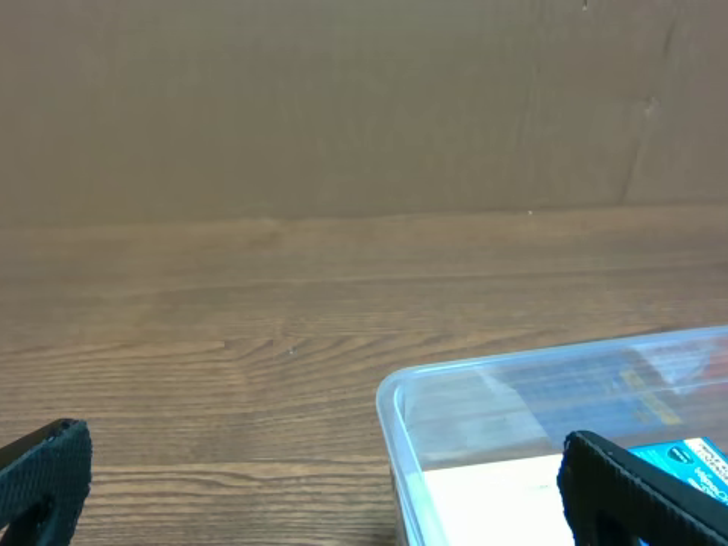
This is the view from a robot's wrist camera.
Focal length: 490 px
| end effector lateral offset to the container at (707,381) | 19.8cm right |
| axial distance tip to the container at (707,381) | 13.1cm |
